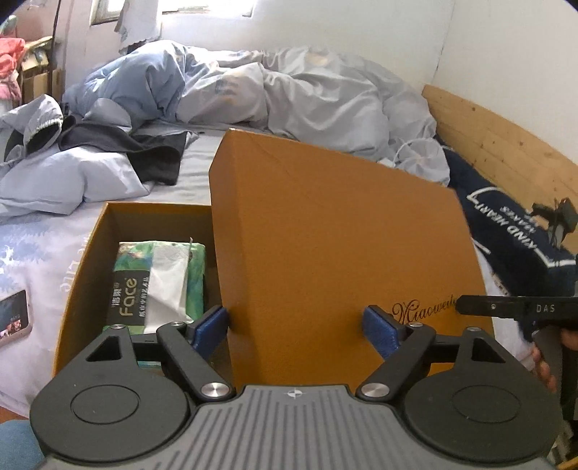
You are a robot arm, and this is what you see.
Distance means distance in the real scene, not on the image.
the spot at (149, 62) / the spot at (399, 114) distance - 94.1 cm
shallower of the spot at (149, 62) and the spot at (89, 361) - the spot at (89, 361)
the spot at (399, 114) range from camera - 95.9 cm
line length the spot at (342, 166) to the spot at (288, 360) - 11.8 cm
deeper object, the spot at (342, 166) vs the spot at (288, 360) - the spot at (342, 166)
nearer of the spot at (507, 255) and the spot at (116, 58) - the spot at (507, 255)
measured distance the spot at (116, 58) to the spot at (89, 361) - 143.6 cm
